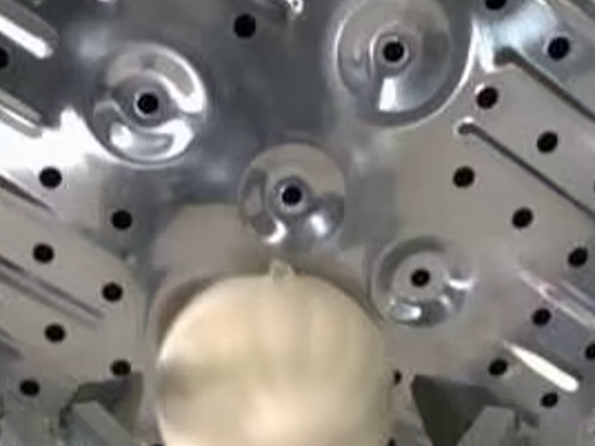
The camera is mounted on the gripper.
(1) How far into the scene is the baozi at 271,362, counting from the camera? [mm] Just the number.
Solution: 233
(2) camera to the steamer floor at 196,96 distance pls
[mm] Just the number.
Solution: 212
(3) Can you tell how far point 176,12 is from the camera? [mm] Just the number.
Solution: 203
(4) Between the baozi at 271,362 and point 47,160, how far is it? [mm] Just the number.
Solution: 93
(5) Estimate the camera's range to point 187,205. [mm] Just the number.
Solution: 223
(6) camera to point 143,345 distance pls
[mm] Just the number.
Solution: 239
